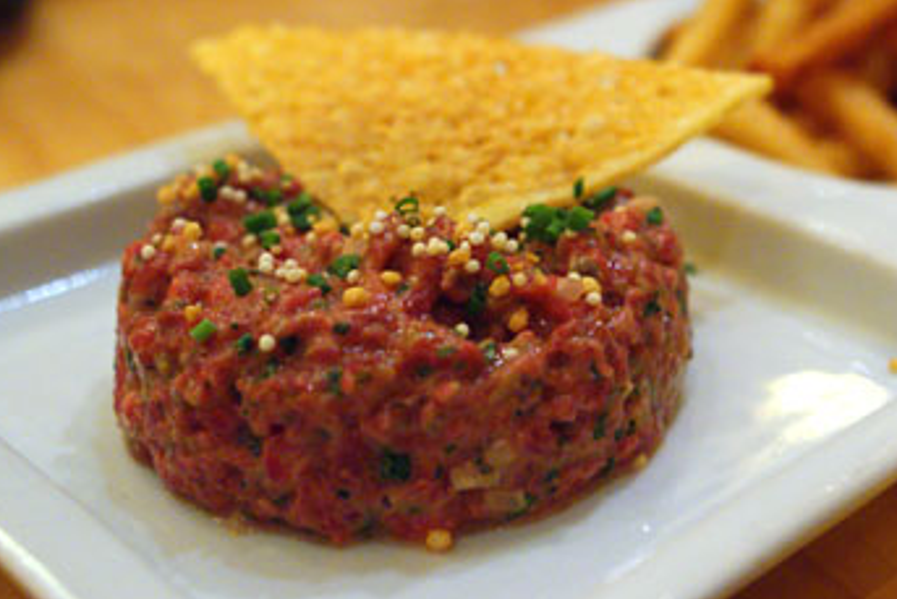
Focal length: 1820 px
Relative to the camera, the cracker wedge at x=456, y=116 sits at a depth of 32.1 centimetres.
